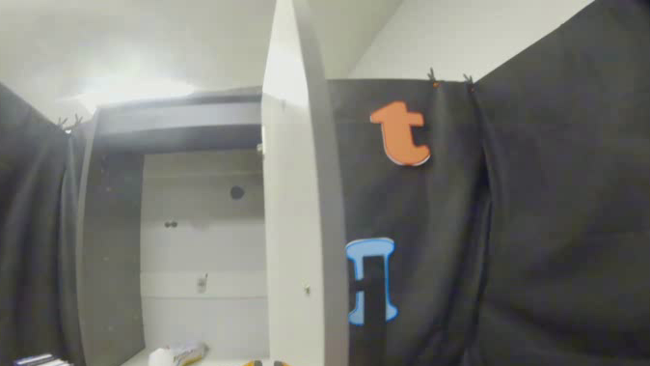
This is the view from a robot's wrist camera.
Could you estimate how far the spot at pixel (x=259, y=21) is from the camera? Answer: Estimated at 182.3 cm.
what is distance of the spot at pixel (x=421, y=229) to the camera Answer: 90.1 cm, roughly.
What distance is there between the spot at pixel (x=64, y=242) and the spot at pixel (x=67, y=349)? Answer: approx 46.8 cm
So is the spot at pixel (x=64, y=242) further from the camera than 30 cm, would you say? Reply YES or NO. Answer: YES
